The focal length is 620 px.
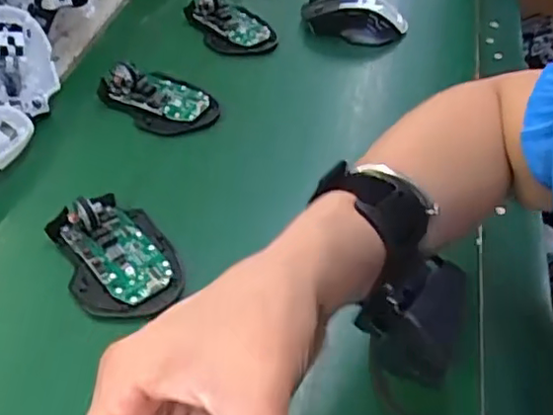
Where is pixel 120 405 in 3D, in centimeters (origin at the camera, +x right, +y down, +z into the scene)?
(-5.1, 6.5, 20.9)

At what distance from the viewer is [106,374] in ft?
0.706

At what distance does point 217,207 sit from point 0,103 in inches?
8.26

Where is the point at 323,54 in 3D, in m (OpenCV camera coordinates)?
(0.049, -0.159, 0.651)

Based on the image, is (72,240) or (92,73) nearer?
(72,240)

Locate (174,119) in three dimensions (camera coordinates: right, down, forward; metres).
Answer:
(-0.091, -0.079, 0.566)

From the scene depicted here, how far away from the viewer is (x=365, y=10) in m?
0.644

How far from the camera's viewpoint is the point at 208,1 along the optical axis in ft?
2.218

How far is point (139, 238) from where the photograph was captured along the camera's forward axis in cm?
46.4

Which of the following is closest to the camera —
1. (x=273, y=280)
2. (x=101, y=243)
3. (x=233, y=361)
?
(x=233, y=361)

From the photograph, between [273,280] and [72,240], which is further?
[72,240]

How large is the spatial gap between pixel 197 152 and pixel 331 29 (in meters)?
0.208

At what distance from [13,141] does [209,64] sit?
0.199 metres

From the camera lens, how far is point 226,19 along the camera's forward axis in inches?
26.37

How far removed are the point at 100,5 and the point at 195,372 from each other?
599 millimetres

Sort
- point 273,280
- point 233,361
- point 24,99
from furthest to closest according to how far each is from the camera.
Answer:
point 24,99, point 273,280, point 233,361

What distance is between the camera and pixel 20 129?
54.0 cm

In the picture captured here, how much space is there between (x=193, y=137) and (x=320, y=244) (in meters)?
0.337

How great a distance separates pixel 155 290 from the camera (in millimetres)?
432

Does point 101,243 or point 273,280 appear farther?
point 101,243

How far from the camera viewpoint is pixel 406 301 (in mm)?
286

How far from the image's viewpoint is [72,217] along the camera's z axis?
0.463 m

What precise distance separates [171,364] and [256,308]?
0.111ft
